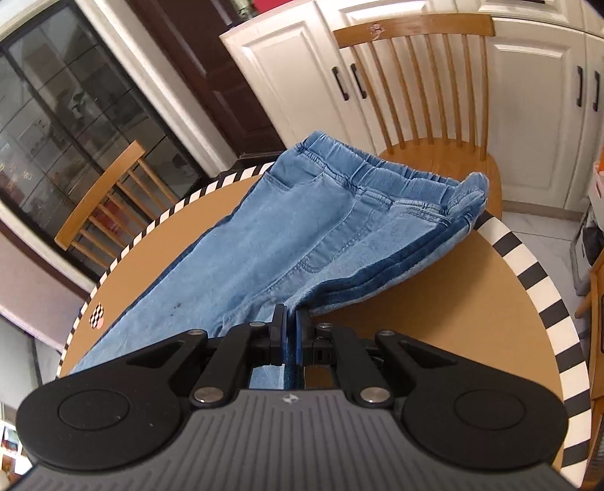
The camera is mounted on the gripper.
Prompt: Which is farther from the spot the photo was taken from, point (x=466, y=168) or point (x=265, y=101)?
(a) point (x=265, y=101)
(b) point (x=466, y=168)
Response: (a)

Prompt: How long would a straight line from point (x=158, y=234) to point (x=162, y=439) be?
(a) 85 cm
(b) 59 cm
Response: (b)

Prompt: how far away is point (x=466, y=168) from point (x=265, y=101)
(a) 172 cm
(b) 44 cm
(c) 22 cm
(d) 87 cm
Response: (d)

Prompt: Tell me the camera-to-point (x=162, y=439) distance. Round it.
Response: 4 cm

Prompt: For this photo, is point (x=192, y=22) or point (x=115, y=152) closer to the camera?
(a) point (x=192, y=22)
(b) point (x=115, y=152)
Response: (a)

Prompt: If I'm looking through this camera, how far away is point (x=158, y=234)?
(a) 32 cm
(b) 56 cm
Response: (b)

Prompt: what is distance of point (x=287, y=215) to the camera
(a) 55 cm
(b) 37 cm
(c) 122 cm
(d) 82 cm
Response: (b)

